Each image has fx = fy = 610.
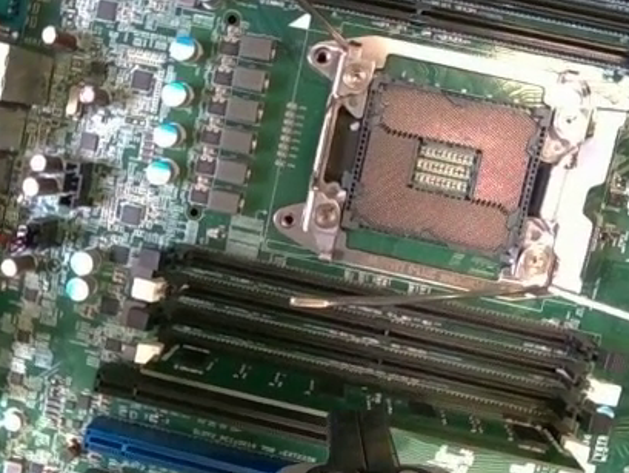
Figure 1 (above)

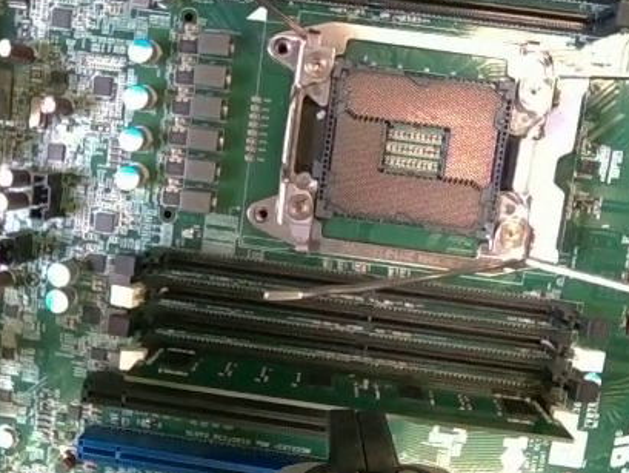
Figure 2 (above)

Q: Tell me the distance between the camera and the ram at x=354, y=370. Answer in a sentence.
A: The ram at x=354, y=370 sits about 21.2 cm away.
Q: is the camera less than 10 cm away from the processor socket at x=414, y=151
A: nope
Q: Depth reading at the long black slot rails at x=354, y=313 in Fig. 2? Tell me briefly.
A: Around 20.9 cm.
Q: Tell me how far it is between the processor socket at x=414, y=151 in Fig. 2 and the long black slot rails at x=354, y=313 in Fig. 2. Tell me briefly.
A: Best guess: 5.8 cm.
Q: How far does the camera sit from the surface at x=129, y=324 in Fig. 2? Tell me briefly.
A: 19.5 cm from the camera.
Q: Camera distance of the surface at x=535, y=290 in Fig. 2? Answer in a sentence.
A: I'd estimate 20.7 cm.
